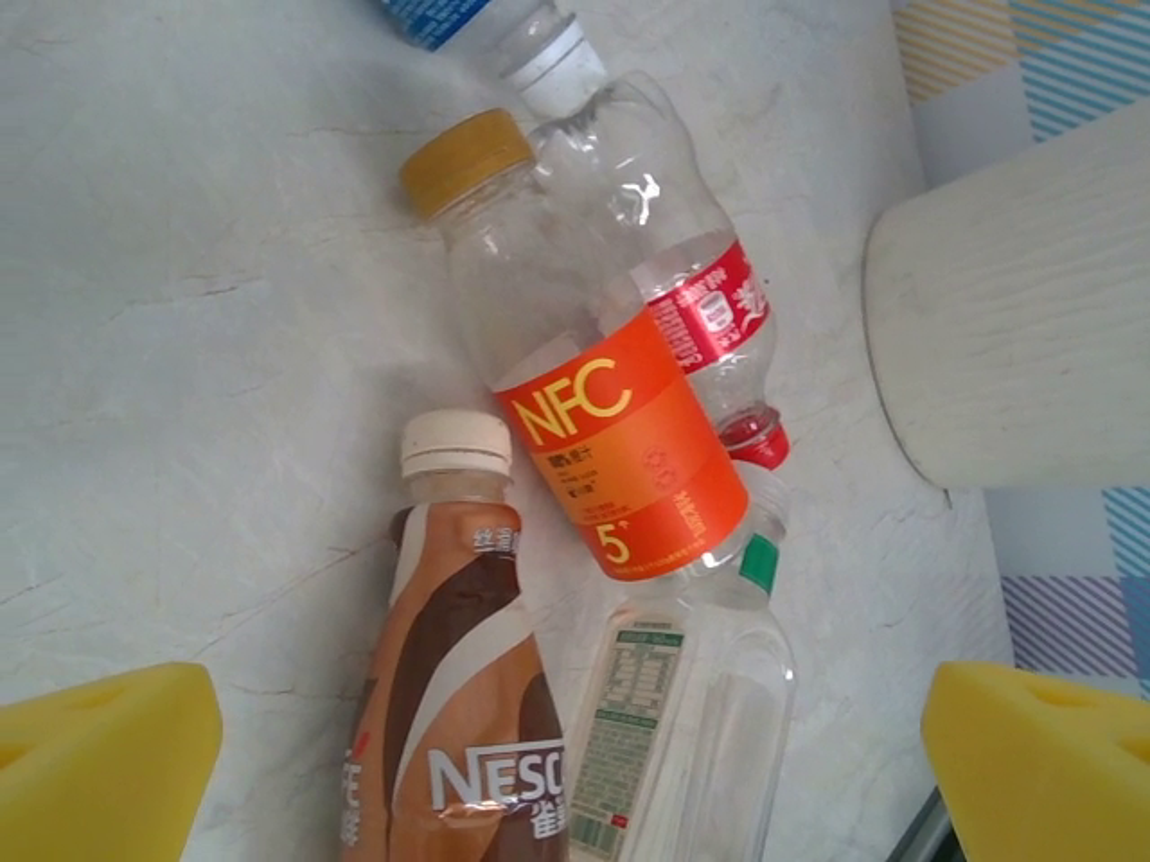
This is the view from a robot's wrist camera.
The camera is 192 mm above the table.
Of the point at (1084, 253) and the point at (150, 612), the point at (1084, 253) is higher.
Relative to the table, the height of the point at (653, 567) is 45 mm.
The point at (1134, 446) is 127 mm above the table.
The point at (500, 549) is 39 mm above the table.
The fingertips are 121 mm off the table.
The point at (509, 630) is 46 mm above the table.
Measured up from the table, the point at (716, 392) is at 42 mm.
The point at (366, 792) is 33 mm above the table.
